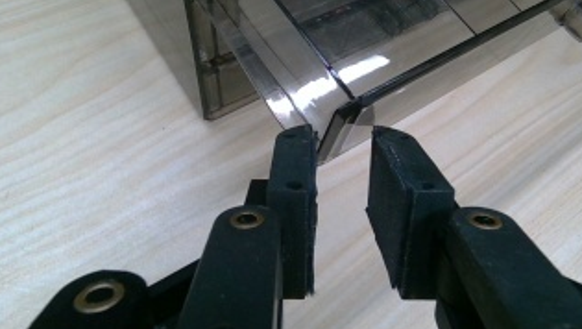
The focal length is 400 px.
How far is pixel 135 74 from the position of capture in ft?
0.651

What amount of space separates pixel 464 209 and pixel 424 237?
0.40 inches

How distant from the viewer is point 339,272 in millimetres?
168

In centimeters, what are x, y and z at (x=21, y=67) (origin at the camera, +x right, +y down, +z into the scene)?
(-12.7, -4.6, 19.4)

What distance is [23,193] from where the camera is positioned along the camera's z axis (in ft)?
0.556

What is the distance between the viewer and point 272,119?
195 mm

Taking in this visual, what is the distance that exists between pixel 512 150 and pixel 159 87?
182 millimetres

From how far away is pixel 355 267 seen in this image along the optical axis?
0.555 ft

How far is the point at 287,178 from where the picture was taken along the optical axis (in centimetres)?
8.3

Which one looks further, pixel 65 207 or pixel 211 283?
pixel 65 207

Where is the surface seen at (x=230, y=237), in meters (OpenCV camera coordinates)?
(-0.010, 0.013, 0.071)

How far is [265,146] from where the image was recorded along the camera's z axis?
189 millimetres

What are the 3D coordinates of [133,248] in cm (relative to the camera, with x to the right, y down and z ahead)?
(-6.3, 3.4, 16.4)

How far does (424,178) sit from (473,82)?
16.2cm

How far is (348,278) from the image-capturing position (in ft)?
0.548

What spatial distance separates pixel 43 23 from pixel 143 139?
85mm

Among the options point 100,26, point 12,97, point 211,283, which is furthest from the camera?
point 100,26

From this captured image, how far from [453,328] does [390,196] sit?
0.029 m

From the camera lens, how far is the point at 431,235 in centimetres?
8.1

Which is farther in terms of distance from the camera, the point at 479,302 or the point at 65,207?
the point at 65,207

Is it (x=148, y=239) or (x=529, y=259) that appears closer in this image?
(x=529, y=259)

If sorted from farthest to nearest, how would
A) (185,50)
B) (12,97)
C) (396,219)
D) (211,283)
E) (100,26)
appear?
1. (100,26)
2. (12,97)
3. (185,50)
4. (396,219)
5. (211,283)

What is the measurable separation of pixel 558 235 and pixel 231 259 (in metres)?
0.183
